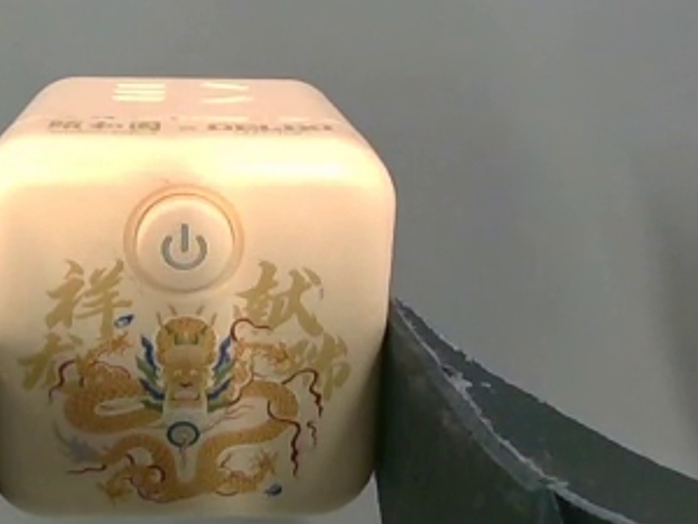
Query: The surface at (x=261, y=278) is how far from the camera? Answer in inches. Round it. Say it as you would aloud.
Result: five inches
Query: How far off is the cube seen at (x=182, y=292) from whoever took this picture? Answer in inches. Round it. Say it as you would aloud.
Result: five inches
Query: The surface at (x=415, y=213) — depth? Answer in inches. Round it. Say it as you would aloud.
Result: nine inches
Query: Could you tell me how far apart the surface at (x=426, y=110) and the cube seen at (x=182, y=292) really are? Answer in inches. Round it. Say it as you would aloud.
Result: six inches
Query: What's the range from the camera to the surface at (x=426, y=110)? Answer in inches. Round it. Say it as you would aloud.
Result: ten inches
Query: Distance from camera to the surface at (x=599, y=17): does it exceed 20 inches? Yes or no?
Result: no
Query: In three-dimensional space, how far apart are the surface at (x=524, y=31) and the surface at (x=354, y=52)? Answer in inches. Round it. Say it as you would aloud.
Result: two inches
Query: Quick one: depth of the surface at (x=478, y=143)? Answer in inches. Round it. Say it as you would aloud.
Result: ten inches
